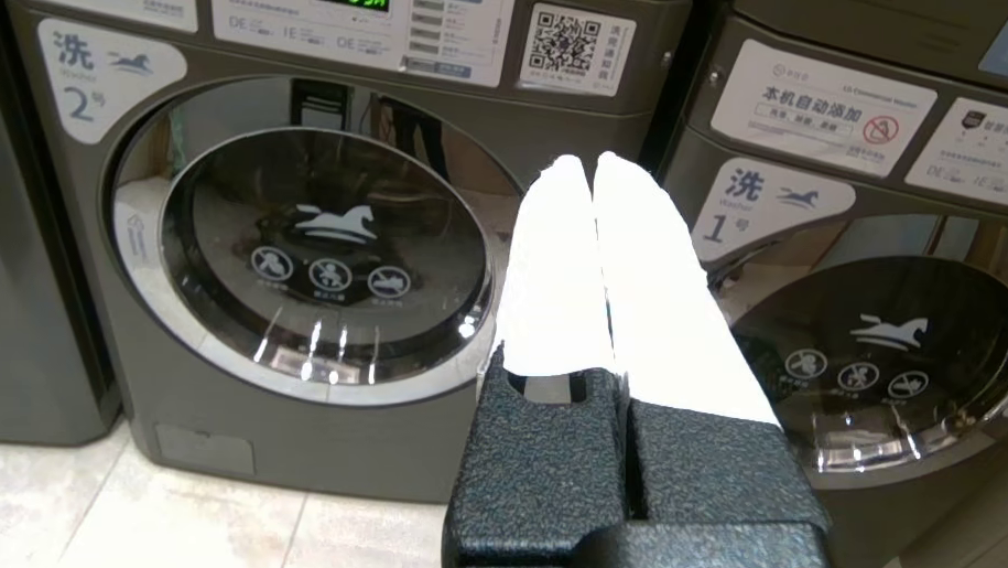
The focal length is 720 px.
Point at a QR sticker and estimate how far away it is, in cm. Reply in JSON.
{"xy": [580, 41], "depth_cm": 70.1}
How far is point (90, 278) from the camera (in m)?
0.96
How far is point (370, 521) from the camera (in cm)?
124.1
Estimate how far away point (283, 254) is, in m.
0.90
